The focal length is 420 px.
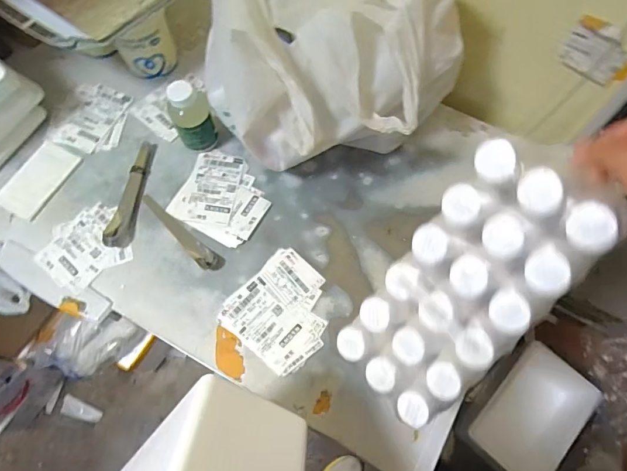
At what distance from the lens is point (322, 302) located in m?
0.66

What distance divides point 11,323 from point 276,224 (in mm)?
752

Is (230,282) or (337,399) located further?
(230,282)

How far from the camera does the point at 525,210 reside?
37.4 centimetres

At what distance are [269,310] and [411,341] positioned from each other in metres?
0.26

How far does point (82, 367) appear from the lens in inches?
45.35

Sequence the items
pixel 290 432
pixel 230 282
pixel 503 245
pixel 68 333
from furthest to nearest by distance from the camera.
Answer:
pixel 68 333, pixel 230 282, pixel 290 432, pixel 503 245

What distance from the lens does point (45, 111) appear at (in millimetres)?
771

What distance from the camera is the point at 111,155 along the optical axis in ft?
2.46

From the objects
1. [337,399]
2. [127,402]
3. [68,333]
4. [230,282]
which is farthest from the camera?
[127,402]

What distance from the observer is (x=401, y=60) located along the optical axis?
21.13 inches

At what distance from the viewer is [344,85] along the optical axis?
559 millimetres

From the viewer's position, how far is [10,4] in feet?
2.21

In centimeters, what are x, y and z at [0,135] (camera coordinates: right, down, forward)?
(-49.9, -16.1, 70.6)

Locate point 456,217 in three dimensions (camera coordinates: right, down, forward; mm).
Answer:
(144, -18, 412)

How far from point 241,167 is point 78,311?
1.097ft

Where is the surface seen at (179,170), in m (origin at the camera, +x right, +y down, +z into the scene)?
(-0.229, -0.112, 0.742)

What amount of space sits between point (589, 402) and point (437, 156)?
880 mm

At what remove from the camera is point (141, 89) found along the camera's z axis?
79.8 cm

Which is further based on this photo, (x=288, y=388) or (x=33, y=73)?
(x=33, y=73)

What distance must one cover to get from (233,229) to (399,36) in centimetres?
37.7

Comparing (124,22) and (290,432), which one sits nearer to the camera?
(290,432)

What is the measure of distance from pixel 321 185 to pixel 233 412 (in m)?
0.42
